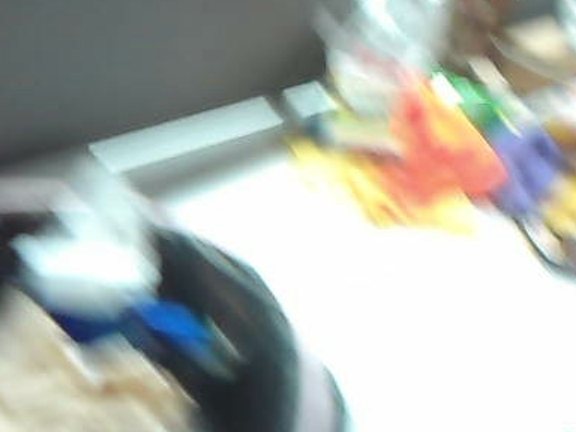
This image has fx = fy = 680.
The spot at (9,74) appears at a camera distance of 25.8 in.
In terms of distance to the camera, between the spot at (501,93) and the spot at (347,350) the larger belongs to the spot at (501,93).
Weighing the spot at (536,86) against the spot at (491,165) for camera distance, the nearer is the spot at (491,165).
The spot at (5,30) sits 24.6 in from the camera.
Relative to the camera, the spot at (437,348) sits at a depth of 26.8 in.
